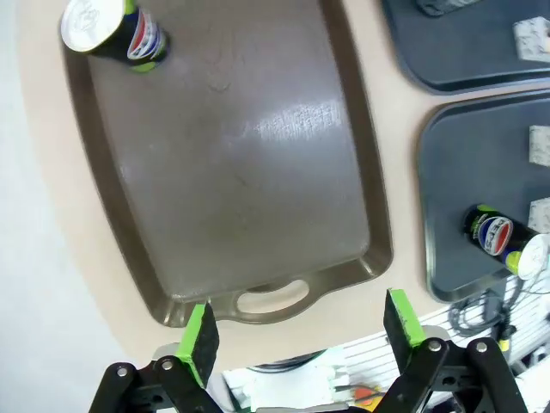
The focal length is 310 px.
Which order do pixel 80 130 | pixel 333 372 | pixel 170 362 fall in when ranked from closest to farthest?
pixel 170 362 < pixel 80 130 < pixel 333 372

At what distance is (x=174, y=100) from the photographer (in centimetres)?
28.2

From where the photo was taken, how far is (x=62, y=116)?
27.4cm

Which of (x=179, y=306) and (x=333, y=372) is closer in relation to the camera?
(x=179, y=306)

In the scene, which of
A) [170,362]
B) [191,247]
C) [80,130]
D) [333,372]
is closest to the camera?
[170,362]

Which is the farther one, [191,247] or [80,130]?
[191,247]

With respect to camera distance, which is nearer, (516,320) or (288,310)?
(288,310)

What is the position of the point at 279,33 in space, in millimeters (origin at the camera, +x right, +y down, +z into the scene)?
(-1, -186, 268)

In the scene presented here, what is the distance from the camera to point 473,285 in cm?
39.4

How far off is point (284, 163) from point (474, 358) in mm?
262

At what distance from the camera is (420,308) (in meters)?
0.399

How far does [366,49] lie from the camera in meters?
0.281

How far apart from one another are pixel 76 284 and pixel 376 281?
0.393 metres

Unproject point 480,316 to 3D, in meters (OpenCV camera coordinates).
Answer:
(0.482, 0.227, 0.618)

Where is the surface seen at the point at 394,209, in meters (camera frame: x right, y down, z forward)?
(0.131, -0.014, 0.344)

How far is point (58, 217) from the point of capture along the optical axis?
0.311 metres

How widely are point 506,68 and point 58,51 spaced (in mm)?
543

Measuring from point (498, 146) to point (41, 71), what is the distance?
568mm

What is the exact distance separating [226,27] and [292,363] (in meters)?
0.529

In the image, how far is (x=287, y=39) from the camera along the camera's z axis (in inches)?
10.66

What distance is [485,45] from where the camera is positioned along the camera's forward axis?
0.915 ft

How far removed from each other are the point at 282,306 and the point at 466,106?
0.327 metres

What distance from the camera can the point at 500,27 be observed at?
10.62 inches
